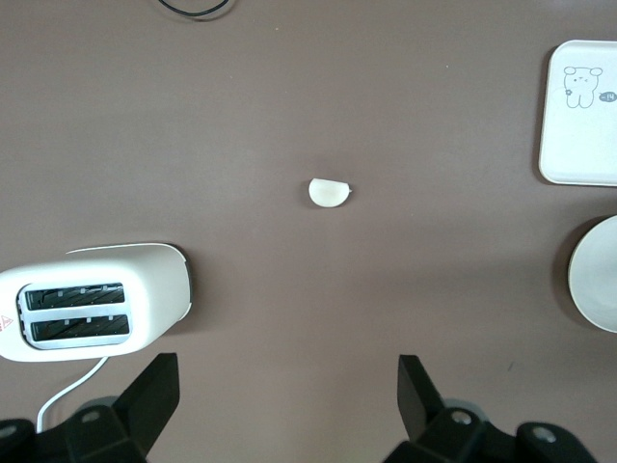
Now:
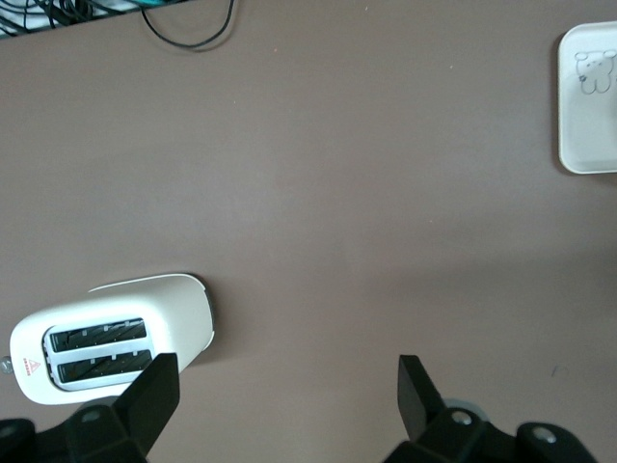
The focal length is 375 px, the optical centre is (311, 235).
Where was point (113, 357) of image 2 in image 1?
[88, 319]
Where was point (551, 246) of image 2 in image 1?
[522, 249]
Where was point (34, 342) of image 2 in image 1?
[8, 299]
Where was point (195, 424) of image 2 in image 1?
hidden
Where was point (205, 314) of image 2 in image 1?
[184, 286]
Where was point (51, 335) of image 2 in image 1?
[26, 292]
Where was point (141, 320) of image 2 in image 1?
[119, 286]
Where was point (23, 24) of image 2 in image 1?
out of view
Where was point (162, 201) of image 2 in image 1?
[149, 169]
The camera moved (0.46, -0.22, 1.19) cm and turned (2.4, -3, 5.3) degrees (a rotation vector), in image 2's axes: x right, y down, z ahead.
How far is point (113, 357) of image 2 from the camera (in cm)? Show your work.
In image 1: (88, 319)
Lens distortion: small
With the camera's turn undone = (88, 319) rotated by (-2.4, 3, -5.3) degrees = (121, 352)
Shift in x = 121 − 113 = 8 px, too small to triangulate
Estimated depth ≈ 51.1 cm
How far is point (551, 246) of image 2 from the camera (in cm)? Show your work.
In image 1: (522, 249)
Lens distortion: small
With the camera's turn undone = (522, 249) rotated by (-2.4, 3, -5.3) degrees = (550, 244)
Shift in y = 244 − 246 = -2 px, too small to triangulate
Estimated depth ≈ 58.7 cm
